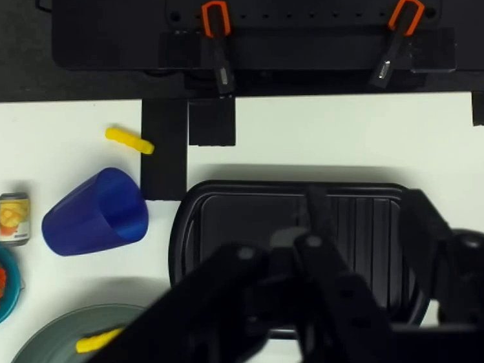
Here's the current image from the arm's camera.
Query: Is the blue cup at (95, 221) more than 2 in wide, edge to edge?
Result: yes
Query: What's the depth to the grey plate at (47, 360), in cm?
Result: 49.2 cm
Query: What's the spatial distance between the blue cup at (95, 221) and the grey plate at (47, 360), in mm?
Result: 174 mm
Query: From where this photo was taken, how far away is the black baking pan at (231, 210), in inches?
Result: 19.2 in
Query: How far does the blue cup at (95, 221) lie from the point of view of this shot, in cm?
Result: 44.1 cm
